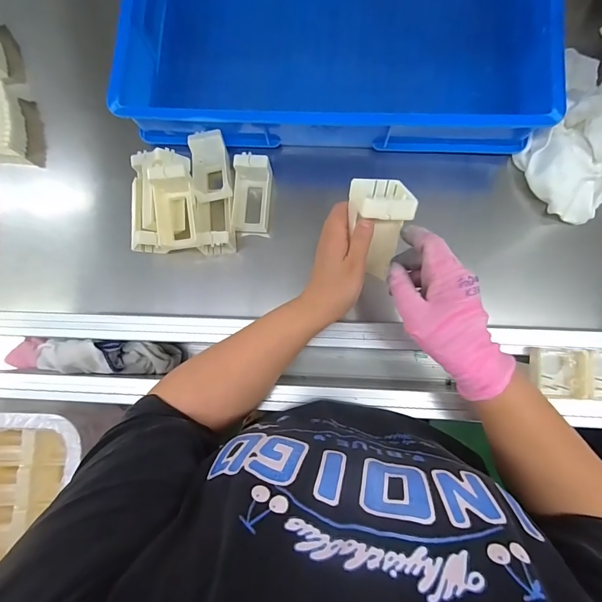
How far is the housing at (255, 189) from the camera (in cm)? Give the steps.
Opposite edges: (253, 154), (252, 235)
True span ≈ 12.4 cm
Apparent span = √((253 - 252)² + (235 - 154)²) = 81 px
Focal length ≈ 370 px
Distance = focal length · true span / apparent span = 370 · 12.4 / 81 = 56.6 cm
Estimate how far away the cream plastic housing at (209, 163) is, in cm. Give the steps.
Opposite edges: (206, 131), (214, 201)
True span ≈ 10.5 cm
Apparent span = √((214 - 206)² + (201 - 131)²) = 70 px
Distance = focal length · true span / apparent span = 370 · 10.5 / 70 = 55.5 cm
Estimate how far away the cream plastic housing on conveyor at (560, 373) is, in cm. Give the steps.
Opposite edges: (529, 373), (590, 373)
True span ≈ 6.5 cm
Apparent span = 590 - 529 = 61 px
Distance = focal length · true span / apparent span = 370 · 6.5 / 61 = 39.4 cm
